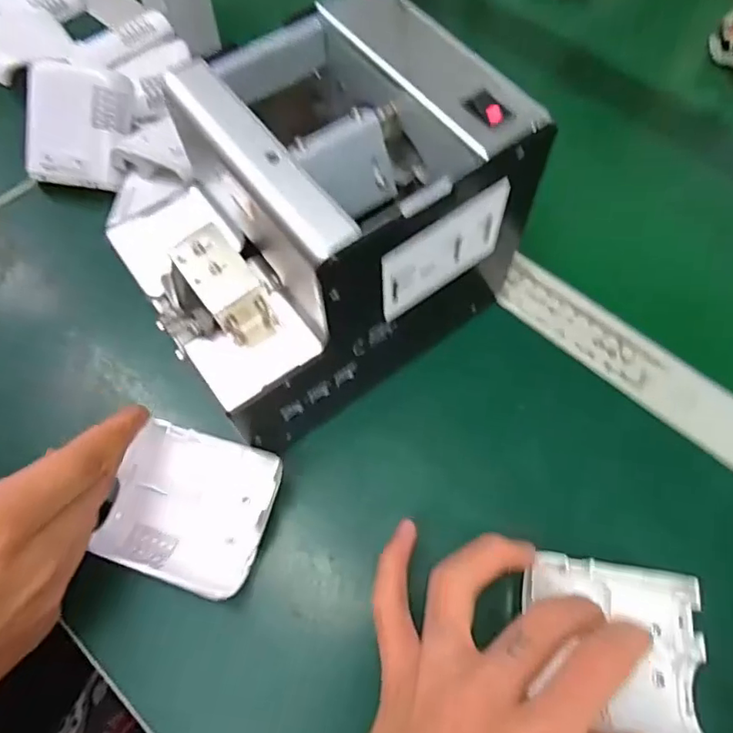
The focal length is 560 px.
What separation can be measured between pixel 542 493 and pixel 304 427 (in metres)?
0.153

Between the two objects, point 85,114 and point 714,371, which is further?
point 714,371

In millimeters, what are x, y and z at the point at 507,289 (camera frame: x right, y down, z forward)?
(95, -52, 371)

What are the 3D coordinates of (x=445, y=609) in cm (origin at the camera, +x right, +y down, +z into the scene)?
(3.3, 9.9, 23.3)

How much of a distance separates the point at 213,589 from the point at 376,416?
134 millimetres

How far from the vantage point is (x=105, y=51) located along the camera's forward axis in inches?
15.80

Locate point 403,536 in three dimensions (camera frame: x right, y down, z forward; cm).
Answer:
(1.8, 8.2, 27.4)

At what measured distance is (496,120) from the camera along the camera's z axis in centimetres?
23.3

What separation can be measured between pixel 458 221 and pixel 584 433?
17.4 cm

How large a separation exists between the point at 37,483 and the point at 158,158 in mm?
232

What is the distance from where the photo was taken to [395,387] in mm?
357

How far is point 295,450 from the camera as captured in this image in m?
0.330

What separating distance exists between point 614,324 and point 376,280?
194 millimetres

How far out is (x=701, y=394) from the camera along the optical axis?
1.103 ft

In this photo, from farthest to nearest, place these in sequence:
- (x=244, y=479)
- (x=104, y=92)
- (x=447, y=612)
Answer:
(x=104, y=92) → (x=244, y=479) → (x=447, y=612)

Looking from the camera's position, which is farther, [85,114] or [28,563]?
[85,114]

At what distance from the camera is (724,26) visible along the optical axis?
0.459m

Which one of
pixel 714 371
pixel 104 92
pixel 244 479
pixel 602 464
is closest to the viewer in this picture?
pixel 244 479

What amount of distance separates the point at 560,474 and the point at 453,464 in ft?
0.217

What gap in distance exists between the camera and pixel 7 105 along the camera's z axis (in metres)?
0.452

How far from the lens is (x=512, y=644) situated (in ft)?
0.727

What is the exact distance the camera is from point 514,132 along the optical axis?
228mm

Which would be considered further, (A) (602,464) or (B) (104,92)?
(B) (104,92)
